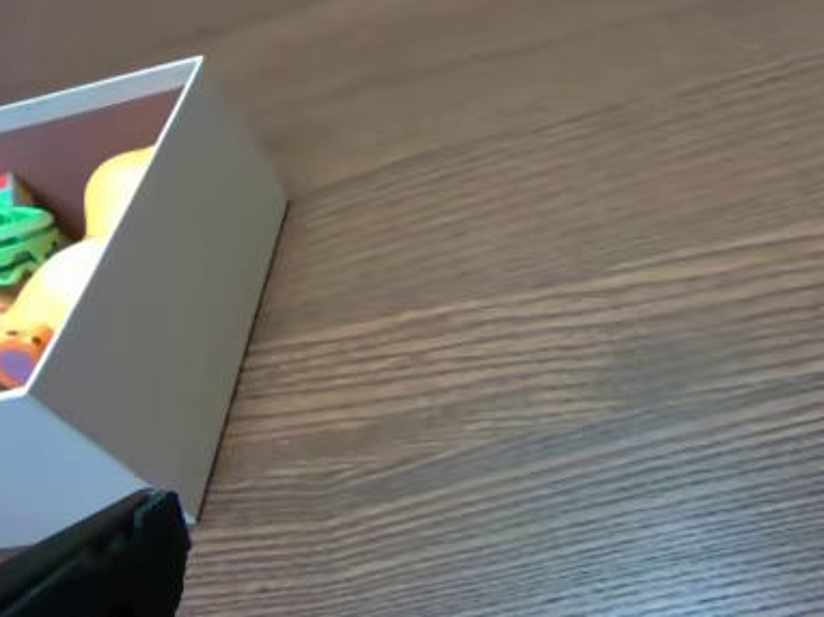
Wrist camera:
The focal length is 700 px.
For the fingertips to be even with the round yellow toy near (x=31, y=322), the arm must advance 158mm.
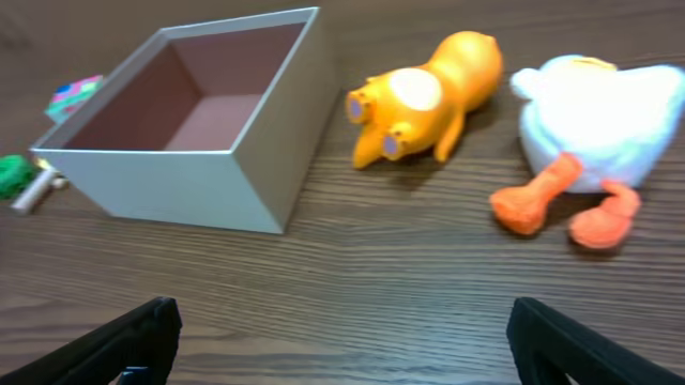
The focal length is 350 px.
For the fingertips to be even with the orange toy animal near (x=410, y=106), the arm must advance 177mm.
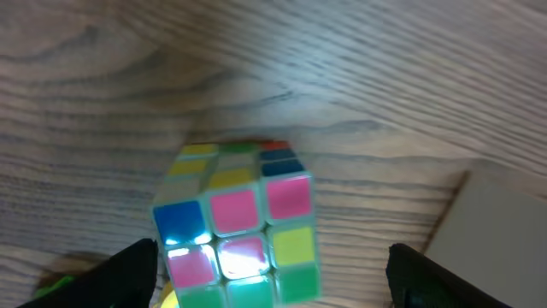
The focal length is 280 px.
For the fingertips to be even with the pastel puzzle cube near (x=234, y=209), the arm must advance 9mm.
